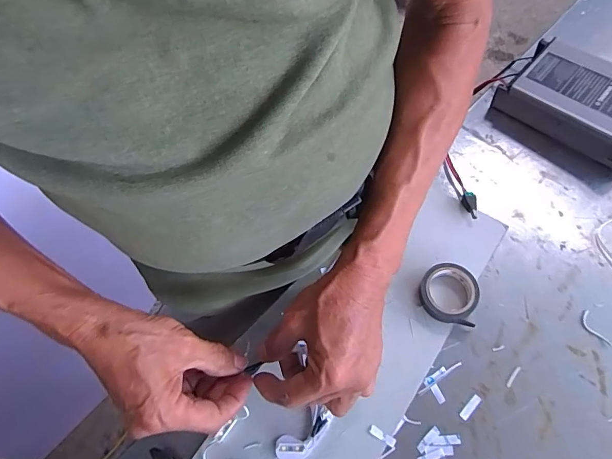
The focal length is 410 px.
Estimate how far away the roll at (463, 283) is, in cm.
41.8
